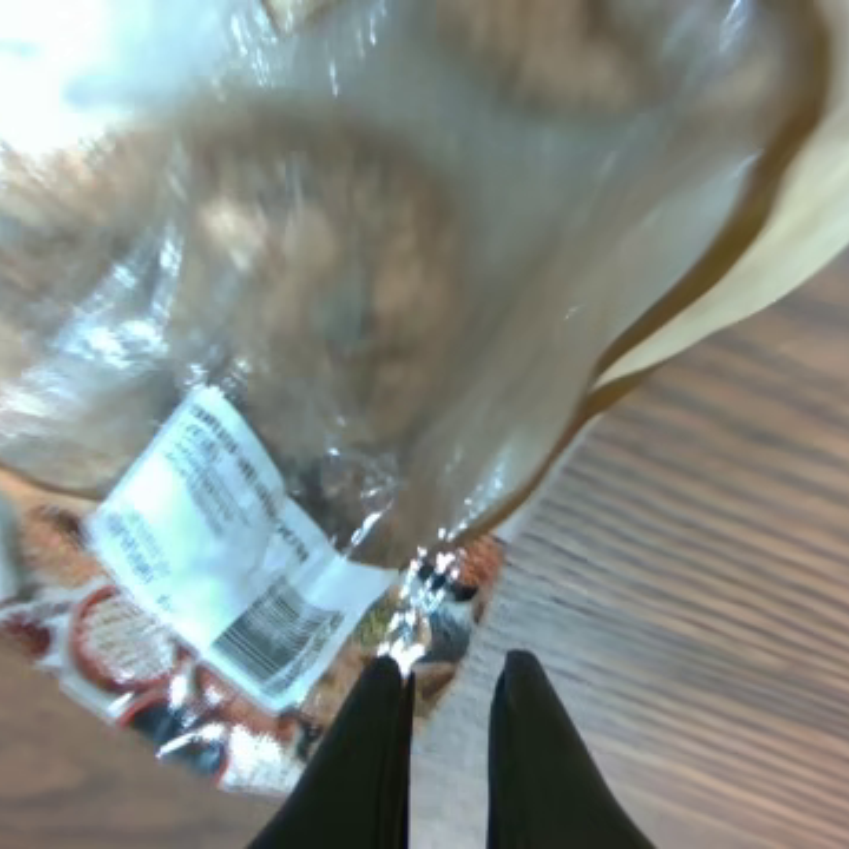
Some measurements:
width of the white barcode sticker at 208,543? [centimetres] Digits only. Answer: 4.5
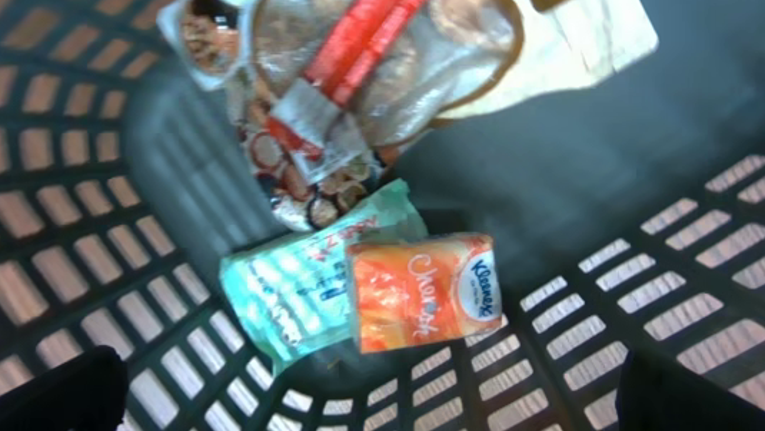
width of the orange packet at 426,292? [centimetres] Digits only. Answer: 5.1
